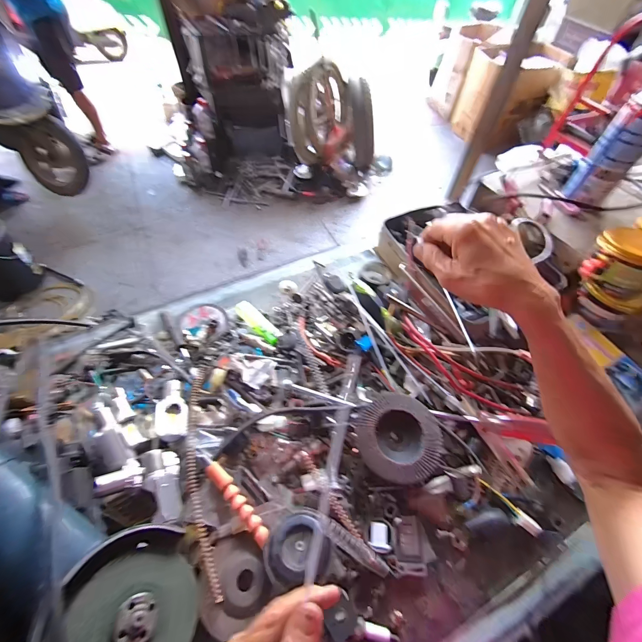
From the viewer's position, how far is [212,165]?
221.3 cm

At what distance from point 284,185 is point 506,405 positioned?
2.216 m

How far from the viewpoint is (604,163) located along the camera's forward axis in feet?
1.637

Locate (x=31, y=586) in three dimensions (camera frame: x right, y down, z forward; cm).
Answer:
(-23.3, 21.4, 24.8)

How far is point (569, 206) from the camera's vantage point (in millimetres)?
548

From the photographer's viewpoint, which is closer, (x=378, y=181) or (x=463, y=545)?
(x=463, y=545)

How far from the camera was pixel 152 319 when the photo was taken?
460mm

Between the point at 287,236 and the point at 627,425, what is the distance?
2029 mm

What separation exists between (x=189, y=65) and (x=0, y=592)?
2876 millimetres

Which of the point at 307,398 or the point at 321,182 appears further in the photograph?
the point at 321,182

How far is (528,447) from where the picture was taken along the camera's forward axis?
382mm

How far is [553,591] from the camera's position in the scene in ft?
1.044

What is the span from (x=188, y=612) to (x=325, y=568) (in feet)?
0.389

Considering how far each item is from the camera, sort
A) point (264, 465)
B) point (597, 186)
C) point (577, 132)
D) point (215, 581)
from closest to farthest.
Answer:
1. point (215, 581)
2. point (264, 465)
3. point (597, 186)
4. point (577, 132)

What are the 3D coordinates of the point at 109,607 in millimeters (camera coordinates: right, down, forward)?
(-156, 212, 228)

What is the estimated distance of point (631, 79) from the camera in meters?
0.879

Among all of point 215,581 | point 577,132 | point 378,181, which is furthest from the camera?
point 378,181

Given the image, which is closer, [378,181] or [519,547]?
[519,547]

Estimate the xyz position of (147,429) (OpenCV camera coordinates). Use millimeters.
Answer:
(-212, 132, 376)

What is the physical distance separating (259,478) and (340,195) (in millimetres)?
2148

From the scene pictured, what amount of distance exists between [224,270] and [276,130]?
3.759 ft

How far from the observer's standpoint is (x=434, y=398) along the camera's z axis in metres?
0.395

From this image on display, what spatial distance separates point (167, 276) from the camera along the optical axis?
1.698m
